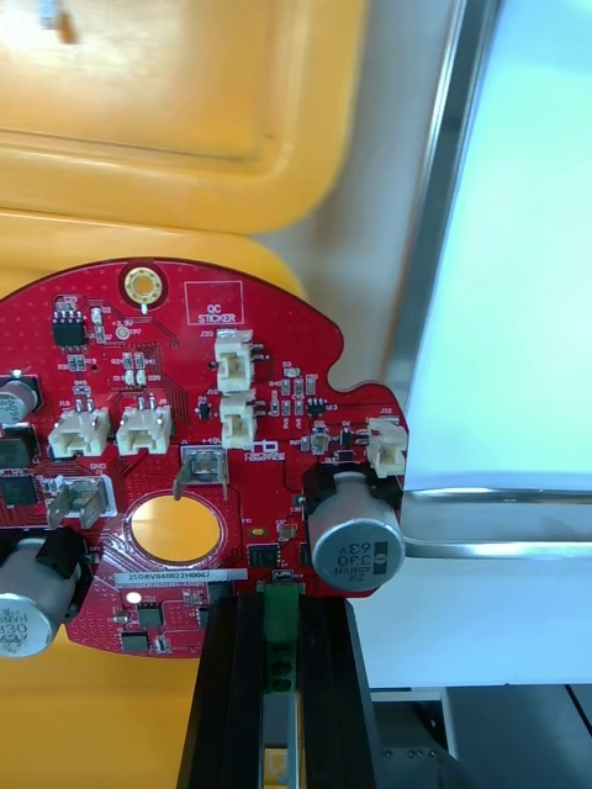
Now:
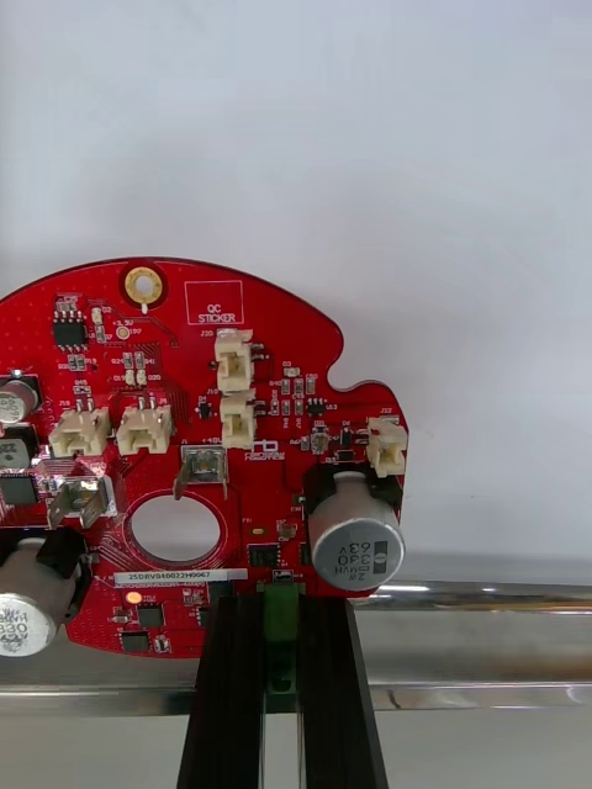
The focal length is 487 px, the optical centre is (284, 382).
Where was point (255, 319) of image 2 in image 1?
moved
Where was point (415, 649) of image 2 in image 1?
out of view
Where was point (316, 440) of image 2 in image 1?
moved
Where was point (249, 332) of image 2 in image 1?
moved
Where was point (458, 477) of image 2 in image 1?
out of view
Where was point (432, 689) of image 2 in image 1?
out of view
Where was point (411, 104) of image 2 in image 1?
out of view
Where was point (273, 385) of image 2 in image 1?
moved
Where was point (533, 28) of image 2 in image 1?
out of view
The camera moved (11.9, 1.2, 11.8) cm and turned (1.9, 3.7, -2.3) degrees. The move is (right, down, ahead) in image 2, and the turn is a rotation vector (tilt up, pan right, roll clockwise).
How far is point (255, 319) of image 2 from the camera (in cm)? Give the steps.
Same point in image 1: it moved, so can't triangulate
Estimated depth ≈ 10.4 cm
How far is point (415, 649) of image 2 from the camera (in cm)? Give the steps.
Same point in image 1: out of view, so can't triangulate
Estimated depth ≈ 14.4 cm
